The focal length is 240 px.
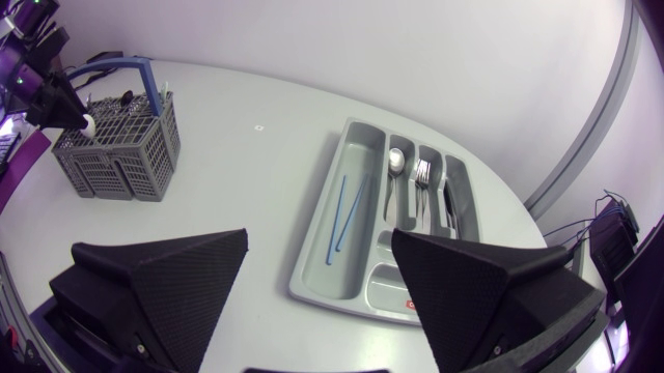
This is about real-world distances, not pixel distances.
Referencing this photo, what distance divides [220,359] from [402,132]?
2.012ft

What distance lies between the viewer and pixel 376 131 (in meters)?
0.472

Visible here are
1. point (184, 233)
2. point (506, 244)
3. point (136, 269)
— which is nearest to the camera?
point (136, 269)

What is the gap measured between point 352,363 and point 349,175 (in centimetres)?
31.8

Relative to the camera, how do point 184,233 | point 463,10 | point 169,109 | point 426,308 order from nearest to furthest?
point 426,308
point 184,233
point 169,109
point 463,10

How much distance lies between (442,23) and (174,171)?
701 millimetres

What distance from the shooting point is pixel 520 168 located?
660 millimetres

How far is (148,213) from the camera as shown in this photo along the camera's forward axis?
0.966ft

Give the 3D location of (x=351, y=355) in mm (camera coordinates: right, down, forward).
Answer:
(35, 219, 221)

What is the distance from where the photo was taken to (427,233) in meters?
0.369

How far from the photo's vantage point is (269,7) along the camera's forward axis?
53.7cm

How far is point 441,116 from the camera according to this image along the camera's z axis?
643 millimetres

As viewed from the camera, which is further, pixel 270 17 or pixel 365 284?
pixel 270 17

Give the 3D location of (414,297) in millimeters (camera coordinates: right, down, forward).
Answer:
(37, 50, 80)

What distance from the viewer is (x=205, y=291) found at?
6.3cm

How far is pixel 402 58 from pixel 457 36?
0.571ft

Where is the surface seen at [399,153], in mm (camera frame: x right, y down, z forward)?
(160, -43, 469)

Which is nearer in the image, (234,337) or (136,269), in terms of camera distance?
(136,269)

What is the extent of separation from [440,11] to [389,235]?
0.560m

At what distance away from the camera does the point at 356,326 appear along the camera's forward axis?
0.821ft

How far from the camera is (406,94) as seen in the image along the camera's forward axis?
63.2cm

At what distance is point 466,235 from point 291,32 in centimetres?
66.2
